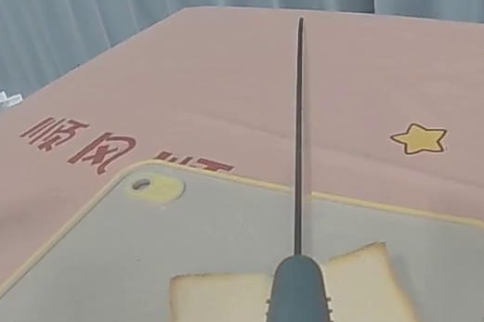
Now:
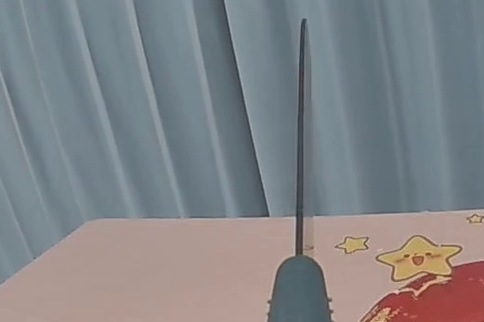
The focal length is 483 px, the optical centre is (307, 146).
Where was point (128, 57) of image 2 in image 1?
out of view
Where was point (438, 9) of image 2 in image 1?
out of view
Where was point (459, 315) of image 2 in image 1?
out of view
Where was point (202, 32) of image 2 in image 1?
out of view
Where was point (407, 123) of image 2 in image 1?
out of view
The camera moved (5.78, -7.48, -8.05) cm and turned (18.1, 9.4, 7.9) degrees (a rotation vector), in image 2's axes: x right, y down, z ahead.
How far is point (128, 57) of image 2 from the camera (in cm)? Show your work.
In image 1: out of view, so can't triangulate
Depth by eye ≈ 119.4 cm
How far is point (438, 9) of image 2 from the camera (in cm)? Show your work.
In image 1: out of view, so can't triangulate
Depth by eye ≈ 92.0 cm
